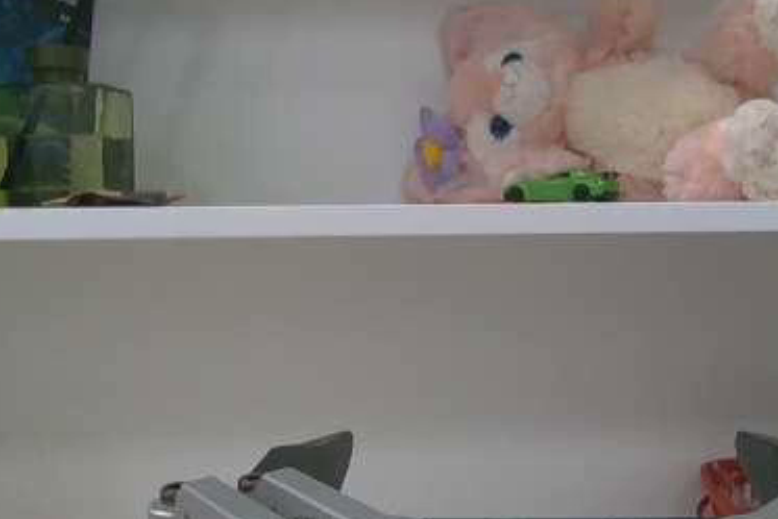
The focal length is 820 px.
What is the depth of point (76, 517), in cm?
71.6
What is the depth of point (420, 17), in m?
0.709
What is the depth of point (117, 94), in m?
0.590
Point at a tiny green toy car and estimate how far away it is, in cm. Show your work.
Location: (564, 186)
Edge pixels: (509, 187), (618, 187)
Apparent size = 618 − 509 = 109 px
True size ≈ 7.5 cm
Depth = focal length × true size / apparent size = 820 × 7.5 / 109 = 56.4 cm
